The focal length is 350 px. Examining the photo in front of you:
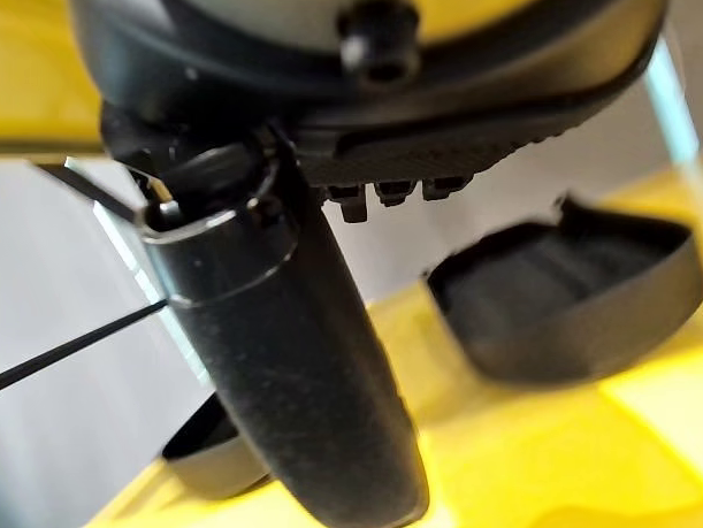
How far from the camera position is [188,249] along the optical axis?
0.162 ft

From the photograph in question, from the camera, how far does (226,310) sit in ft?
0.17

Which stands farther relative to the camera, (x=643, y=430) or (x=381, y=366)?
(x=643, y=430)

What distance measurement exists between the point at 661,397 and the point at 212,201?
0.18 meters

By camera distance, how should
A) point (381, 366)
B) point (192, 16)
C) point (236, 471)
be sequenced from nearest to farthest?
point (192, 16) < point (381, 366) < point (236, 471)

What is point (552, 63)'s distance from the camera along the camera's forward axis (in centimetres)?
5.1

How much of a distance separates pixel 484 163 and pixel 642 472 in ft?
0.42

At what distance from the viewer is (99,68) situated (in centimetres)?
5.1

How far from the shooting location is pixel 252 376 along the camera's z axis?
0.186 ft

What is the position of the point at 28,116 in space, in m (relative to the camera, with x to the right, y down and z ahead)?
(-0.198, -0.090, 0.212)

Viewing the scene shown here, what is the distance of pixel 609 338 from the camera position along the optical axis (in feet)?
0.47

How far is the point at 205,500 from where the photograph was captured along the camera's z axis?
24.7cm

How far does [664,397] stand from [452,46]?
168 millimetres

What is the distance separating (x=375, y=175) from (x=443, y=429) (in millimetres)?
163

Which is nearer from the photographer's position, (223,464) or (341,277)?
(341,277)

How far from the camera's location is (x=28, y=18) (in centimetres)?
18.9

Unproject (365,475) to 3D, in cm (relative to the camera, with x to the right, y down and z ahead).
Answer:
(0.3, 4.1, 6.7)

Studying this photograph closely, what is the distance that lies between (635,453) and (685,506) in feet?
0.08

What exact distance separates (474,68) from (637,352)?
15.7cm

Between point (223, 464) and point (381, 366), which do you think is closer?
point (381, 366)

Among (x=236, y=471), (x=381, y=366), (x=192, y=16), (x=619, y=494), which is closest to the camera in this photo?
(x=192, y=16)

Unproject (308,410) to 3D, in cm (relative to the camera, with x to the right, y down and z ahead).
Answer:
(-0.7, 2.5, 6.0)

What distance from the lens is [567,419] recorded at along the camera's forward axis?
5.92 inches
